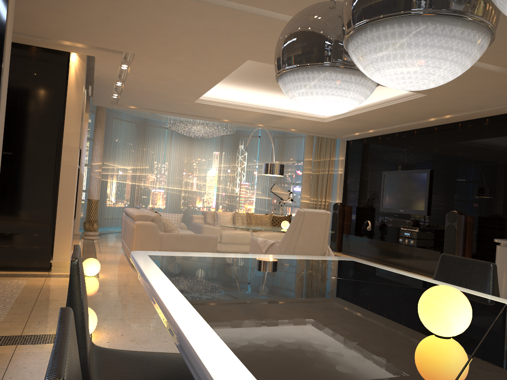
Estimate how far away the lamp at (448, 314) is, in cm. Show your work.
Endpoints: (417, 310), (472, 310)
True size ≈ 13.7 cm
Size in the image = 472 - 417 = 55 px
Focal length ≈ 440 px
Depth = focal length · true size / size in the image = 440 · 13.7 / 55 = 109.6 cm
